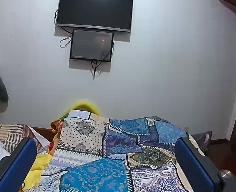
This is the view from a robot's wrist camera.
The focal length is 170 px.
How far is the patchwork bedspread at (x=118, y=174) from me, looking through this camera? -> The depth is 1.7 feet.
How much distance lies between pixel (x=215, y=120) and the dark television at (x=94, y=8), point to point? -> Just about 6.7 feet.
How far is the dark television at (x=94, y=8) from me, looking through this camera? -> Estimated at 4.7 feet.
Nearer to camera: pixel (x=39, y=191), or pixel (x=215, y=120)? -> Closer: pixel (x=39, y=191)
